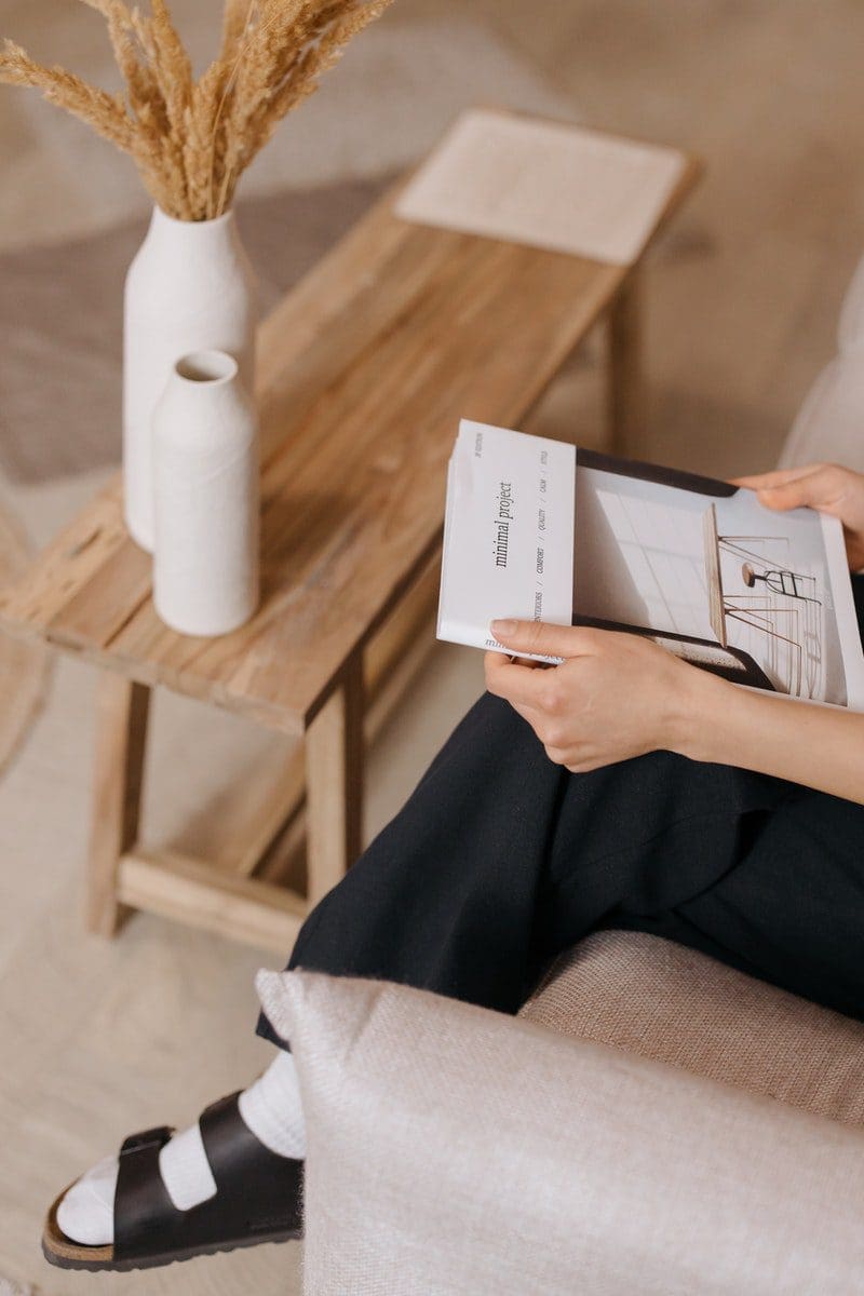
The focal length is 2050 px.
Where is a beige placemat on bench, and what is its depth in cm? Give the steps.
Pixel: (544, 187)
Endpoints: (415, 176), (669, 194)
Size in pixels = sqrt((669 - 415)**2 + (194 - 176)**2) = 255 px
True size ~ 27.5 cm
Depth = focal length * true size / size in pixels = 2050 * 27.5 / 255 = 221.1 cm
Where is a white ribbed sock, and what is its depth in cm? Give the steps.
Pixel: (192, 1158)
Endpoints: (63, 1230), (298, 1097)
Size in pixels = sqrt((298 - 63)**2 + (1230 - 1097)**2) = 270 px
True size ~ 21.1 cm
Depth = focal length * true size / size in pixels = 2050 * 21.1 / 270 = 160.2 cm
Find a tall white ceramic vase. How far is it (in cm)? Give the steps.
Pixel: (177, 324)
Endpoints: (134, 537), (208, 220)
Size in pixels = sqrt((208 - 134)**2 + (537 - 220)**2) = 326 px
True size ~ 25.4 cm
Depth = focal length * true size / size in pixels = 2050 * 25.4 / 326 = 159.7 cm
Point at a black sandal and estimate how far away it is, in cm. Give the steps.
Pixel: (202, 1226)
Endpoints: (44, 1250), (300, 1164)
Size in pixels = sqrt((300 - 44)**2 + (1250 - 1164)**2) = 270 px
True size ~ 21.2 cm
Depth = focal length * true size / size in pixels = 2050 * 21.2 / 270 = 161.0 cm
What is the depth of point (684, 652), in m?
1.456
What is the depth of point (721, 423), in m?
2.794
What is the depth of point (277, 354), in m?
1.948
